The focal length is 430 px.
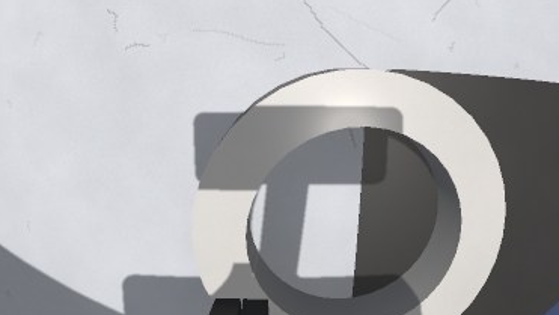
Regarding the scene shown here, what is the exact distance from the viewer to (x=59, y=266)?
17.0 centimetres

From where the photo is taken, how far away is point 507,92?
0.16 metres

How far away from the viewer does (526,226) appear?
0.17 meters

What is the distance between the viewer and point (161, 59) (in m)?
0.15

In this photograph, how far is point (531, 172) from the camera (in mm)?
165

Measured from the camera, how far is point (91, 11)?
148mm

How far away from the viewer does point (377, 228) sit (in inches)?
6.63

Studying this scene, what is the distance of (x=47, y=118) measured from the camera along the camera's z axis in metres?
0.16
